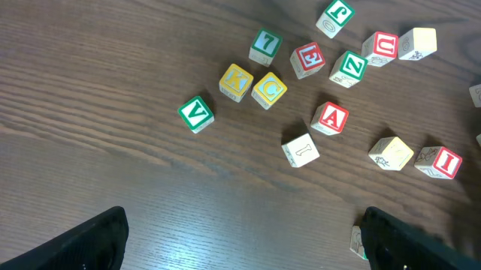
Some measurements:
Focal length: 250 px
Q: From the wrist camera, does the wooden cube near (x=391, y=154) show up left or right of the gripper?
A: Right
Q: Is the closest approach of the TCP's axis to the yellow cube near (x=269, y=89) within 46 millimeters? (Y/N)
A: Y
Q: If the end effector travels 80 millimeters straight along where it's pointed, does it stop short of the wooden cube near (x=391, y=154)? (Y/N)
A: Y
Q: Would the gripper still be short of the yellow cube near (x=269, y=89) after advancing 370 millimeters in the direction it points? (Y/N)
A: N
